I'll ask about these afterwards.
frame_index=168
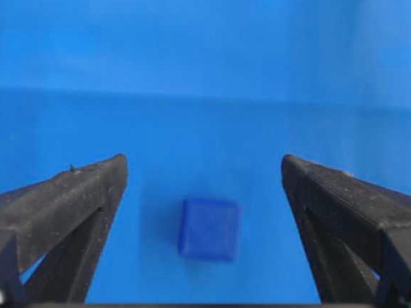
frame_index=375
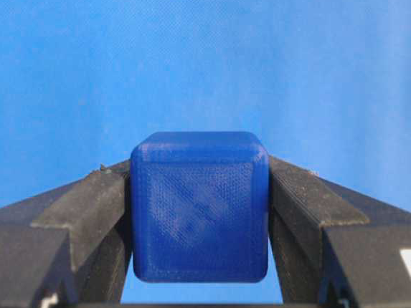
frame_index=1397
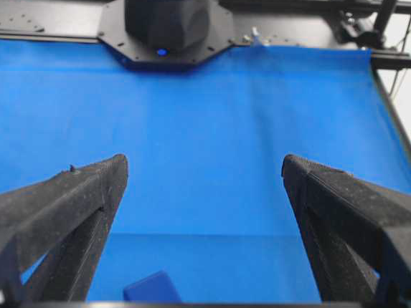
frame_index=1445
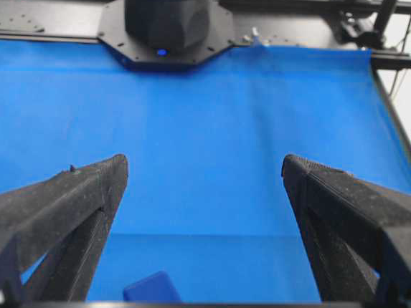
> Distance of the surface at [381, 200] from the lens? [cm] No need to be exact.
Around 11 centimetres
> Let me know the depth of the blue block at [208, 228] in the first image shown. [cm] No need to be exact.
Around 31 centimetres
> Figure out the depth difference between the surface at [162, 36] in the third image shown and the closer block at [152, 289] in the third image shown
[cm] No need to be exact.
Around 23 centimetres
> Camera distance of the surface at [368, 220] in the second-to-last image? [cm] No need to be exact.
Around 10 centimetres
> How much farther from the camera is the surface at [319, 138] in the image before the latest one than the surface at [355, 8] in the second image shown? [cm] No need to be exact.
31 centimetres
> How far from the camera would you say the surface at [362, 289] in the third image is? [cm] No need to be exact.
Around 12 centimetres
